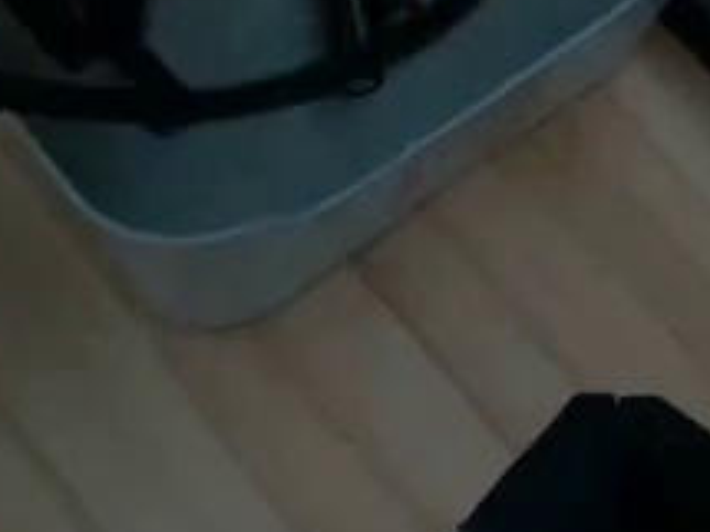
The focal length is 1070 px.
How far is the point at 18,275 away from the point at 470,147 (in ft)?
0.40

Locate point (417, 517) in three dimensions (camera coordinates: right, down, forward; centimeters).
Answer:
(1.7, 6.4, 27.5)

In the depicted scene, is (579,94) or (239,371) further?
(579,94)

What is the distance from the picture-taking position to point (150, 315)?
11.54 inches

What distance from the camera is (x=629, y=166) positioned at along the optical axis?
0.32 metres

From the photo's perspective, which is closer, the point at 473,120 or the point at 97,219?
the point at 97,219

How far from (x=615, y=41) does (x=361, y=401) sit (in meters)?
0.12

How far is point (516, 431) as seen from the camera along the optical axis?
0.28m

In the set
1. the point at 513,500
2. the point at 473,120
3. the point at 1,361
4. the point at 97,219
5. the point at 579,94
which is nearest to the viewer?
the point at 513,500

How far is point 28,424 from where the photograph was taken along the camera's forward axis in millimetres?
281

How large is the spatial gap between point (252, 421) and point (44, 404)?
0.05 metres

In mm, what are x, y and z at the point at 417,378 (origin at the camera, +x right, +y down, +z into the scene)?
(18, 30, 289)

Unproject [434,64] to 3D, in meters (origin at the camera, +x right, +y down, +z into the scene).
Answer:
(0.025, -0.060, 0.321)

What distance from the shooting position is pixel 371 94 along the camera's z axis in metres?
0.32

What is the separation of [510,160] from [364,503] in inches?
4.26

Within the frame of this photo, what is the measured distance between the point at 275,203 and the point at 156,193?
0.105 feet

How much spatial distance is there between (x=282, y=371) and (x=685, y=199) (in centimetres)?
12.8

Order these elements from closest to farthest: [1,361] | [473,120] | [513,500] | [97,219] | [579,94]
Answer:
[513,500] < [97,219] < [473,120] < [1,361] < [579,94]

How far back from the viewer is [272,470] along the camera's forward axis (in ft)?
0.92

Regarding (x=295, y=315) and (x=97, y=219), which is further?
(x=295, y=315)

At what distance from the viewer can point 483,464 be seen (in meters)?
0.28

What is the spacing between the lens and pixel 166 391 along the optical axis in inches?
11.24

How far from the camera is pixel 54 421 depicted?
0.924 feet
